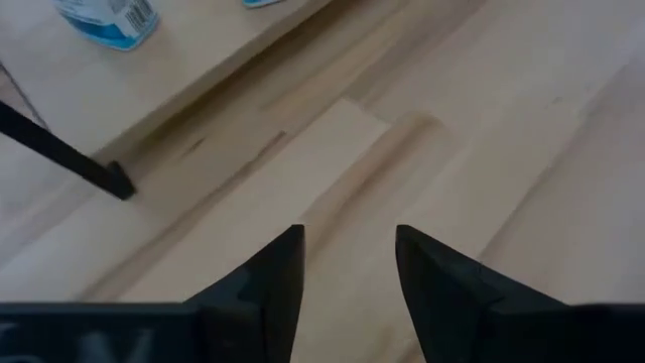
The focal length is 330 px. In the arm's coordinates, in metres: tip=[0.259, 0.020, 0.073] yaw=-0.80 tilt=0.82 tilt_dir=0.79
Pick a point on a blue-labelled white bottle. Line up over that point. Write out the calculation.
Blue-labelled white bottle: pixel (109, 19)
Where the gripper would land: (346, 286)
Error right in the image ≈ -0.134 m
Error up in the image ≈ 0.135 m
Image right, in the arm's axes = (cos(yaw), sin(yaw)) = (cos(-0.80), sin(-0.80)) = (0.697, -0.717)
Image up, in the arm's axes = (-sin(yaw), cos(yaw)) = (0.717, 0.697)
Move = error right × image right + error up × image up = -0.134 × (0.697, -0.717) + 0.135 × (0.717, 0.697) = (0.003, 0.190) m
New position = tip + move = (0.259, 0.020) + (0.003, 0.190) = (0.262, 0.210) m
Distance to move = √(0.003² + 0.190²) = 0.190 m
Lined up already (within 0.02 m)? 0.190 ≥ 0.02, so no
